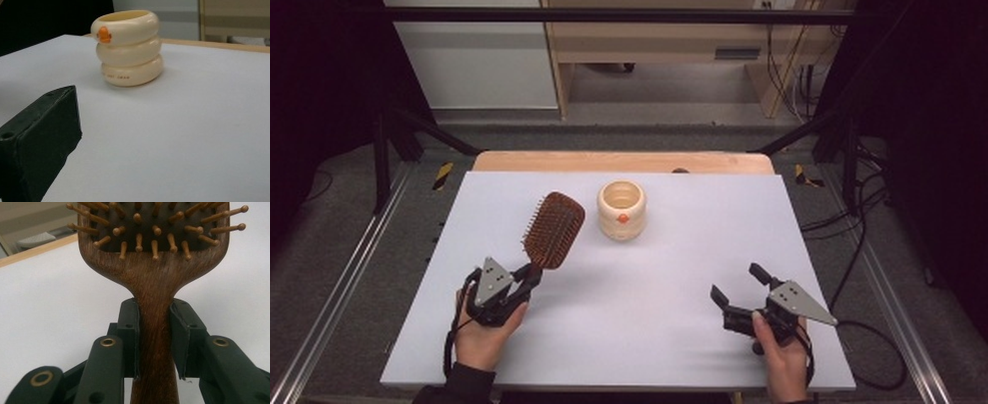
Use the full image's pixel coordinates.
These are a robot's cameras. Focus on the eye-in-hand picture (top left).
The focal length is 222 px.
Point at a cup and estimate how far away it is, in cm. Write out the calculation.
Position in the image: (127, 48)
Opposite edges: (96, 52), (161, 44)
Size in pixels = √((161 − 96)² + (52 − 44)²) = 65 px
Actual size ≈ 9.8 cm
Depth = focal length × actual size / size in pixels = 222 × 9.8 / 65 = 33.5 cm
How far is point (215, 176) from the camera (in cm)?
18.7
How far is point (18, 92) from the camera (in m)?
0.370
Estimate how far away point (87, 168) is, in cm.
20.7
